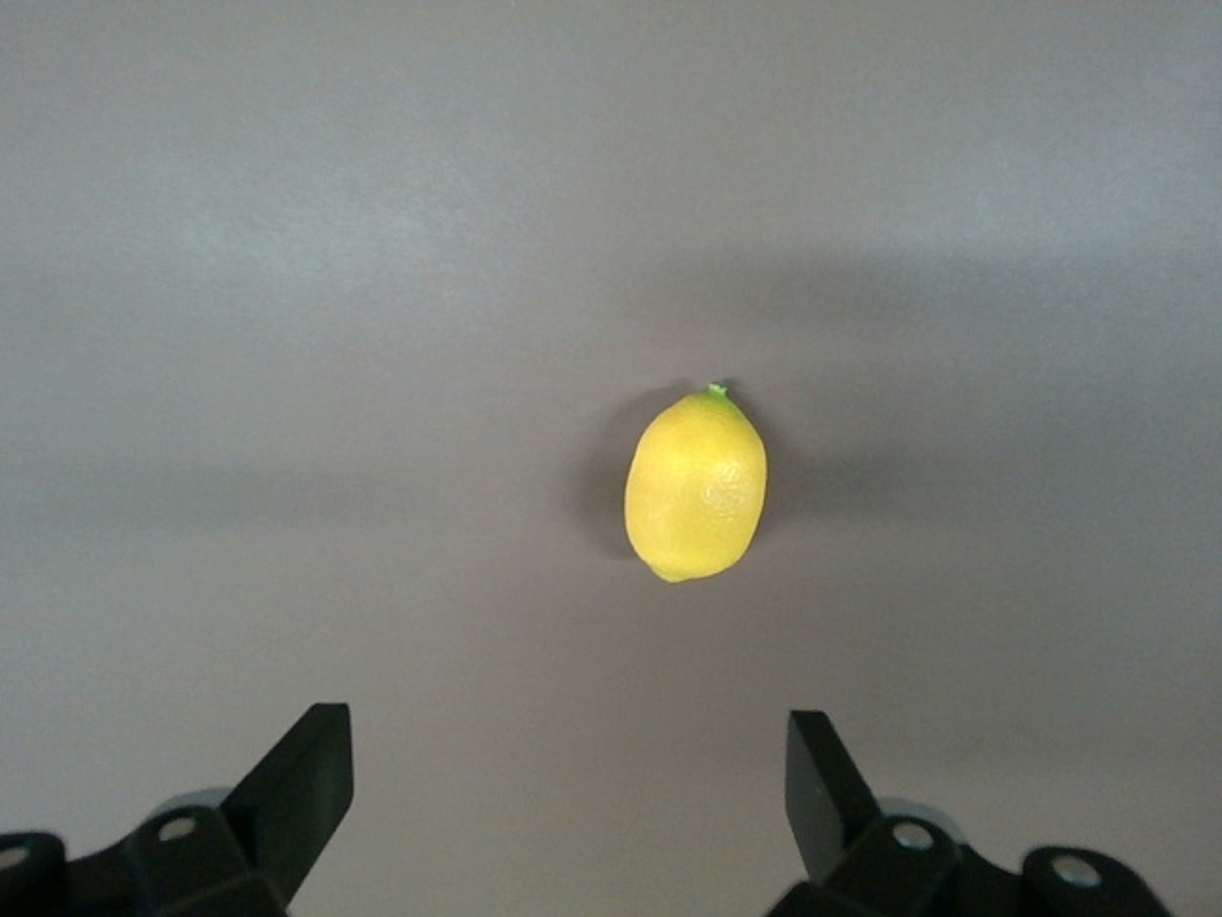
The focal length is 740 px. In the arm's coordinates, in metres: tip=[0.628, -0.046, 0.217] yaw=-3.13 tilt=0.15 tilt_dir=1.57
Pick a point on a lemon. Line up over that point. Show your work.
Lemon: at (697, 476)
Spot straight below the gripper: (596, 488)
Gap right in the picture: about 0.045 m
Gap up in the picture: about 0.019 m
Picture right, in the arm's axes = (cos(yaw), sin(yaw)) = (cos(-3.13), sin(-3.13)) = (-1.000, -0.012)
Picture up, in the arm's axes = (-sin(yaw), cos(yaw)) = (0.012, -1.000)
Move = gap right * picture right + gap up * picture up = 0.045 * (-1.000, -0.012) + 0.019 * (0.012, -1.000) = (-0.045, -0.020) m
Target = tip + move = (0.628, -0.046) + (-0.045, -0.020) = (0.583, -0.066) m
Length of the move = sqrt((-0.045)^2 + (-0.020)^2) = 0.049 m
Lined up already (within 0.02 m)? 0.049 >= 0.02, so no
